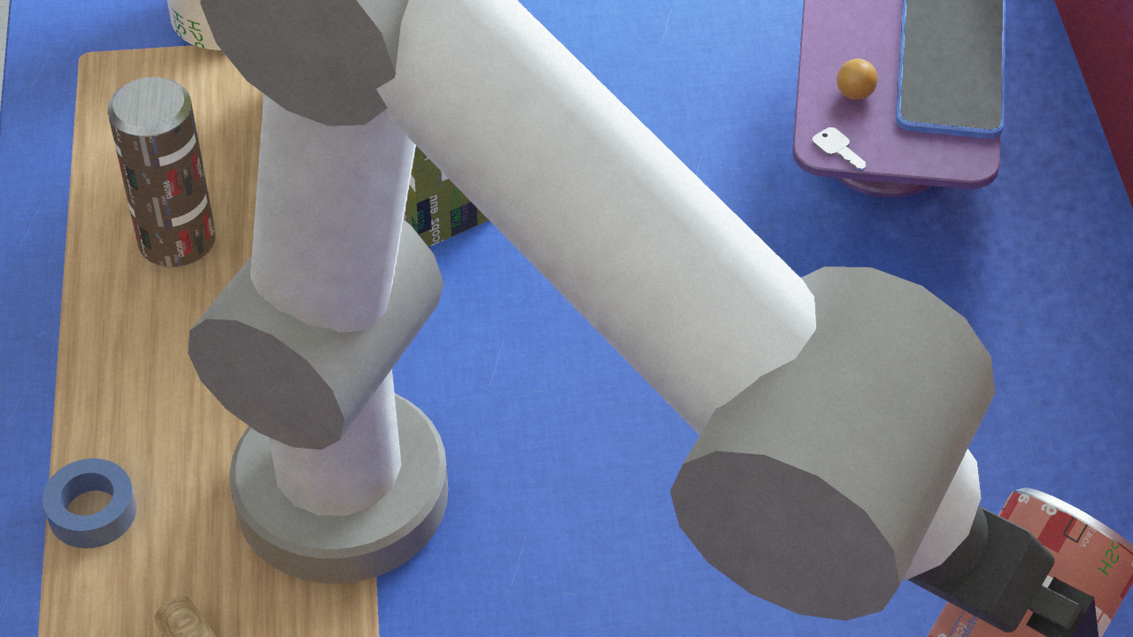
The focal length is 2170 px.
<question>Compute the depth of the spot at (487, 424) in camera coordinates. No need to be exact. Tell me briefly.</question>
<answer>1.4m from the camera.</answer>
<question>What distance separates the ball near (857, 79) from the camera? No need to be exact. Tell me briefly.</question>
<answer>1.4m from the camera.</answer>
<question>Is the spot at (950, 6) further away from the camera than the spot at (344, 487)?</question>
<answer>Yes.</answer>
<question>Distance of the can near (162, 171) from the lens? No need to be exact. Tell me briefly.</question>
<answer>Somewhere near 1.4m.</answer>
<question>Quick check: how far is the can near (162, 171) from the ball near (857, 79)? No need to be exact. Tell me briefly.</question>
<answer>0.5m or so.</answer>
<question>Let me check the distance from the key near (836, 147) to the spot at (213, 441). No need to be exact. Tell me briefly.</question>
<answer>Best guess: 0.4m.</answer>
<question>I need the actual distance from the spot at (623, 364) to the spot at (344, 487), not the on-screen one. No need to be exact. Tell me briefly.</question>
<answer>Approximately 0.2m.</answer>
